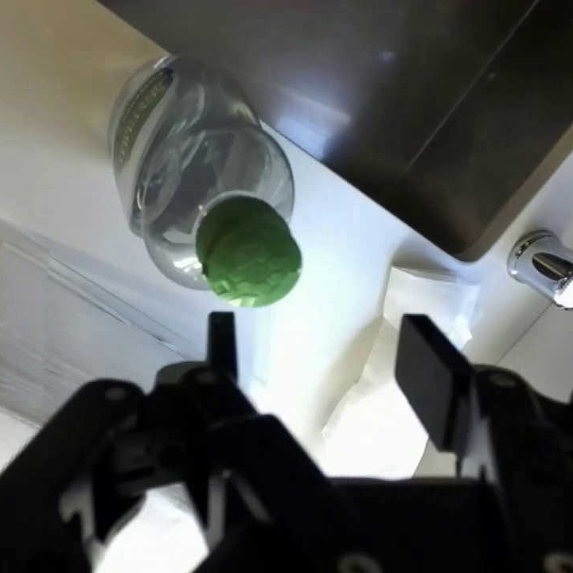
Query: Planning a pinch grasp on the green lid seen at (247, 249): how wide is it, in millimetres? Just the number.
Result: 29
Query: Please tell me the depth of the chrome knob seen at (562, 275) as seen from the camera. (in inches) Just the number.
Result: 17.5
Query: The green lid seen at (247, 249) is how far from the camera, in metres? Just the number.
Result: 0.174
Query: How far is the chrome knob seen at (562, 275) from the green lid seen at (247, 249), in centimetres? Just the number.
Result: 37.2
